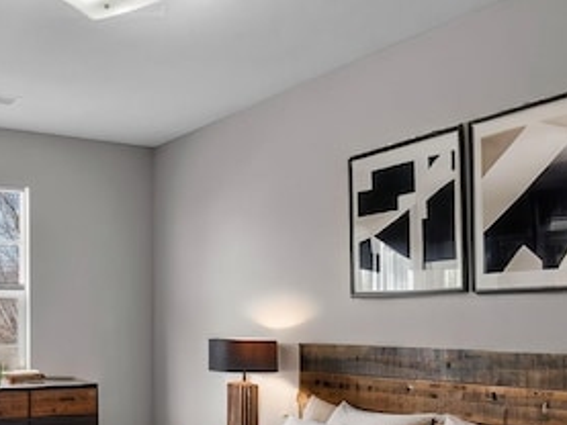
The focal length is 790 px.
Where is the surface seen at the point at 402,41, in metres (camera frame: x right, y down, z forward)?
(0.61, -0.88, 4.39)

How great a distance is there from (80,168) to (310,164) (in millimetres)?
2357

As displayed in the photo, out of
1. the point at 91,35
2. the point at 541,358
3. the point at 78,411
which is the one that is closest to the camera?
the point at 541,358

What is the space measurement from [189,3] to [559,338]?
7.44ft

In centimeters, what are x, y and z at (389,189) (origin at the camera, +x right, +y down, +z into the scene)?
(56, -11, 435)

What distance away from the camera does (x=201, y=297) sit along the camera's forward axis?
6037 millimetres

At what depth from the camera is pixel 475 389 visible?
3.73m

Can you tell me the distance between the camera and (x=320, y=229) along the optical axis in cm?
484

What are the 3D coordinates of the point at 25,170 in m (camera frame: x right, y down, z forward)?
(-2.04, -0.33, 6.18)

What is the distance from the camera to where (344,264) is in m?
4.63

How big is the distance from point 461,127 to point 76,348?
12.2ft

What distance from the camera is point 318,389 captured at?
184 inches

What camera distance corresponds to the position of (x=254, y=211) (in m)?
5.47

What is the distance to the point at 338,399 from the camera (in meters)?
4.51

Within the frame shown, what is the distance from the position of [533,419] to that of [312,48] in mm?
2275

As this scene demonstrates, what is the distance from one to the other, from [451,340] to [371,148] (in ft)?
3.91

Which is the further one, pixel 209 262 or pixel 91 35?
pixel 209 262

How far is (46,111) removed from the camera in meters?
5.65

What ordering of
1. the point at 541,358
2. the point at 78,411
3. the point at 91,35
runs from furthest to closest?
the point at 78,411, the point at 91,35, the point at 541,358

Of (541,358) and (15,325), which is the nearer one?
(541,358)

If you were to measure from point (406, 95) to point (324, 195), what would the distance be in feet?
2.67

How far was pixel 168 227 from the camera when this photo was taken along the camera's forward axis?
21.5 feet

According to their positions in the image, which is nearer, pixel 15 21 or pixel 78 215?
pixel 15 21
